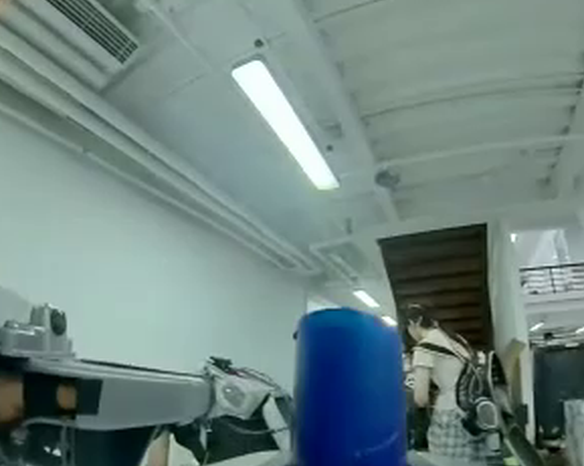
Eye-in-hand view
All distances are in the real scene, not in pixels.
The segment joining the spot at (227, 275) and the spot at (388, 273) has a length of 2.09 metres.
Between the spot at (574, 176) and the spot at (388, 273), the one more in the foreground is the spot at (574, 176).
Checking the spot at (112, 226) against the spot at (227, 275), the farther from the camera turns out to be the spot at (227, 275).
In this image, the depth of the spot at (186, 172) is roughly 2.43 metres.
The camera is separated from the spot at (112, 142) by 2.02 metres.
The estimated depth of the spot at (562, 188) from the camera is 2.30 metres.
